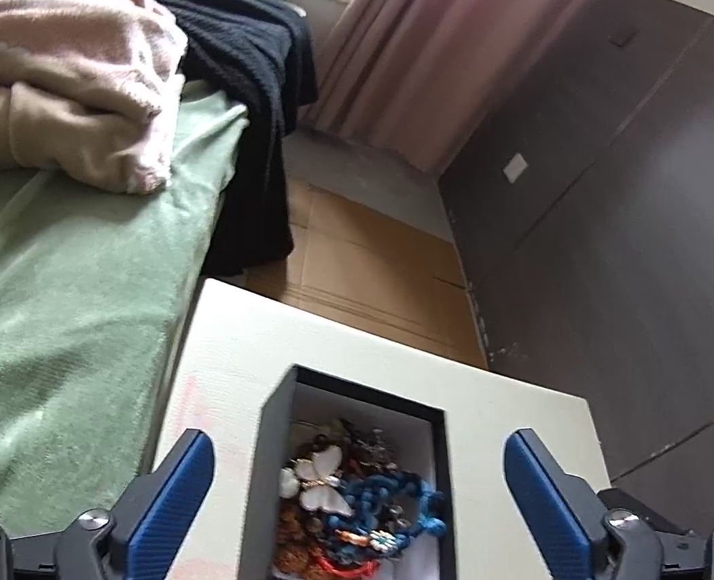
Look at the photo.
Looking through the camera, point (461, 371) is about 36.4 cm away.
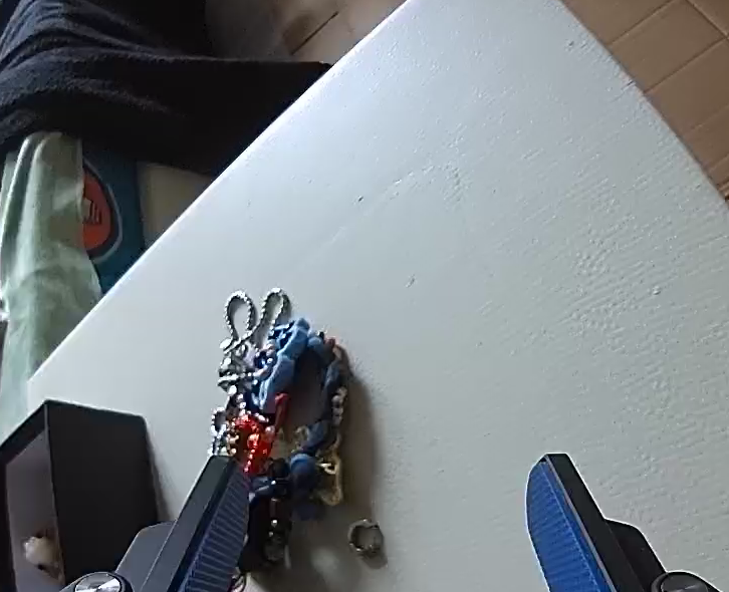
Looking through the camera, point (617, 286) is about 16.8 cm away.
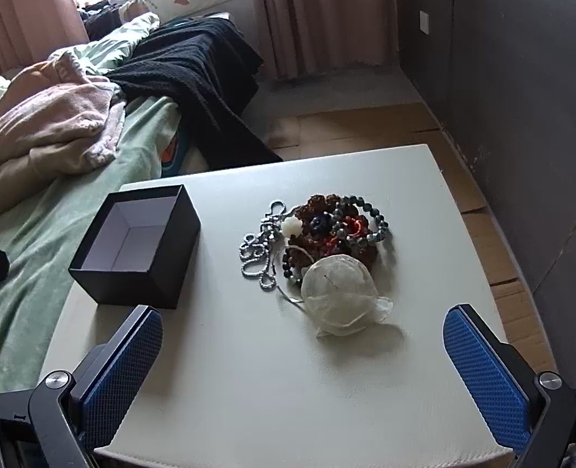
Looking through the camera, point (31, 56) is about 137.0 cm away.
